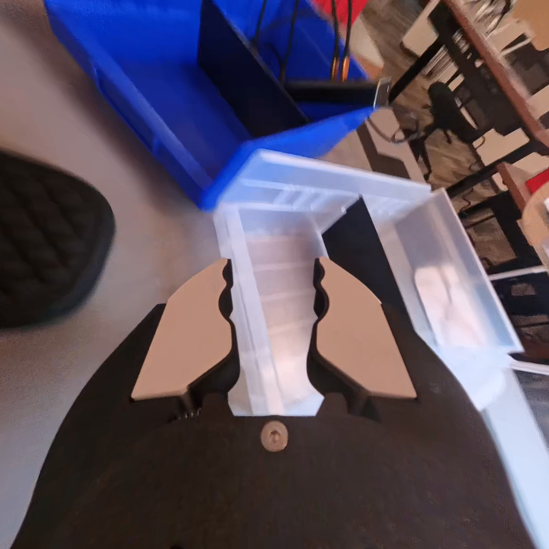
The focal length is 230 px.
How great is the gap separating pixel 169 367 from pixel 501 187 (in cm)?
516.6

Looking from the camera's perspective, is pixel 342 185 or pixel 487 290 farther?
pixel 487 290

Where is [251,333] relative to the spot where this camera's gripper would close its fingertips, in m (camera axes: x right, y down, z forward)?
(-0.016, 0.053, 0.028)

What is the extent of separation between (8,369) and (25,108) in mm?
212

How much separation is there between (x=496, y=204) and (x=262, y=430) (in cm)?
183.7

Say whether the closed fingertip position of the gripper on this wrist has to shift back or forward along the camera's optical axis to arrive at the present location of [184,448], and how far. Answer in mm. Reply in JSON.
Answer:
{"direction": "back", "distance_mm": 97}

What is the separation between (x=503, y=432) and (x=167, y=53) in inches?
28.43

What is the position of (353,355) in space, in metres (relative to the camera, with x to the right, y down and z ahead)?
(0.025, 0.025, 0.072)

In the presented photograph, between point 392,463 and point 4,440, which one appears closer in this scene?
point 392,463

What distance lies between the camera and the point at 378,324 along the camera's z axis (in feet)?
0.272

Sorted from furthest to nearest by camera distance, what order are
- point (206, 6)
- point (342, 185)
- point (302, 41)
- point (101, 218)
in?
point (302, 41) > point (206, 6) > point (342, 185) > point (101, 218)

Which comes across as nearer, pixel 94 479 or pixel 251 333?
pixel 94 479

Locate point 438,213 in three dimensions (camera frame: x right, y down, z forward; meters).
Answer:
(0.220, -0.081, 0.309)

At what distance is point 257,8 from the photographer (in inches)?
12.06

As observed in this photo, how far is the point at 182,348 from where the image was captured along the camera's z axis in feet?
0.241

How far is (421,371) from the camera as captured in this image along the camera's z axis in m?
0.067

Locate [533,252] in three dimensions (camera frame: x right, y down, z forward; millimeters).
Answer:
(1330, -114, 1183)

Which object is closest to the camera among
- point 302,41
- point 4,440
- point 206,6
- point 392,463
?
point 392,463

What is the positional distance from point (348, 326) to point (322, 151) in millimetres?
317

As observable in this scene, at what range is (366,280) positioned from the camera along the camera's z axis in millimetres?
256

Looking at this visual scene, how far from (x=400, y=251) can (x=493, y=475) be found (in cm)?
39.5

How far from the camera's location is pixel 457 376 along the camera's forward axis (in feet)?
1.147

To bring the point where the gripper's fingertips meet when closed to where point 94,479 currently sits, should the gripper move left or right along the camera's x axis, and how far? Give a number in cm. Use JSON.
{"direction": "left", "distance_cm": 3.6}

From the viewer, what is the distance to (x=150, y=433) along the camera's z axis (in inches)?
2.10

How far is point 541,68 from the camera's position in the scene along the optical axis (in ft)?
5.704

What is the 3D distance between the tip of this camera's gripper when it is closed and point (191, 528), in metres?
0.118

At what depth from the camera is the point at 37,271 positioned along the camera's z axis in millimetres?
150
